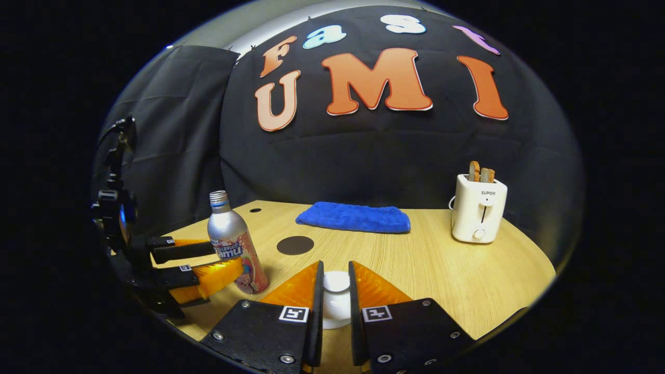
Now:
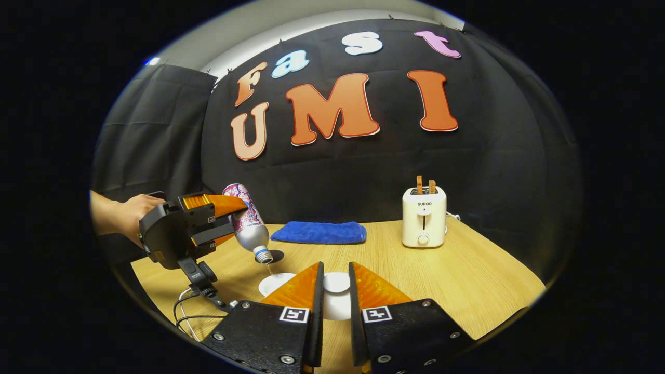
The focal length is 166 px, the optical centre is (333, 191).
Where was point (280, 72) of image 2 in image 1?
[313, 43]
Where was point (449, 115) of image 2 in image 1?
[500, 103]
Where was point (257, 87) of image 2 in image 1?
[286, 57]
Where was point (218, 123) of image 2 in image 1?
[240, 95]
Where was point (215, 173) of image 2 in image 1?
[234, 146]
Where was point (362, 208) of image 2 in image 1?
[402, 191]
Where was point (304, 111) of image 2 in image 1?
[344, 79]
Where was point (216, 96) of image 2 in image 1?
[239, 70]
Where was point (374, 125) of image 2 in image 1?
[426, 100]
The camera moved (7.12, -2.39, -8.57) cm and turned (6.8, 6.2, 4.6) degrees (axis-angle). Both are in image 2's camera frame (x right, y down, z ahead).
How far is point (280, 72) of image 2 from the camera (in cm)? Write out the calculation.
In image 1: (313, 43)
Lens distortion: too large to triangulate
Depth by eye ≈ 64.0 cm
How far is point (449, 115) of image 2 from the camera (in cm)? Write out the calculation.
In image 1: (500, 103)
Lens distortion: too large to triangulate
Depth by eye ≈ 40.9 cm
